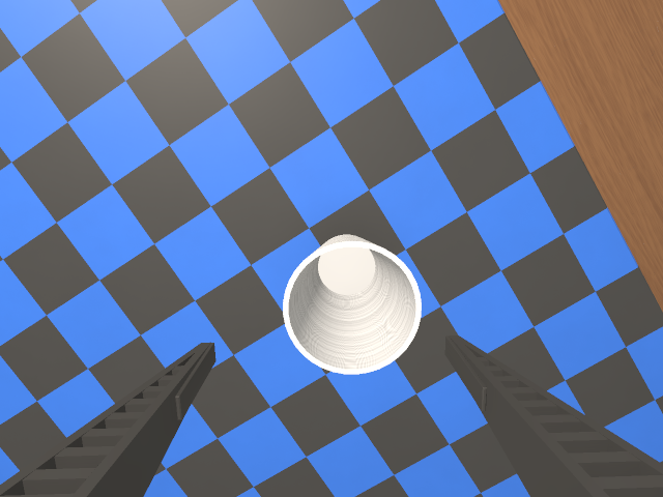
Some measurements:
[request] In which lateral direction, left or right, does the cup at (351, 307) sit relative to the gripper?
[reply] Right
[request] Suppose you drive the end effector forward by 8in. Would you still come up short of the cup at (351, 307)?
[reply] No
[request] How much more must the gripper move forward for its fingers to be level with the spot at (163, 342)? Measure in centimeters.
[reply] 17.4cm
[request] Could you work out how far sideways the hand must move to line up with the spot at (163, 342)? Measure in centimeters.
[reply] Left 13.8cm
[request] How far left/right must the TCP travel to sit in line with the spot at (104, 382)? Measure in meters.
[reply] Left 0.191m
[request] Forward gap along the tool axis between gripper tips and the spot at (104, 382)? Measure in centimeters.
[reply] 17.4cm
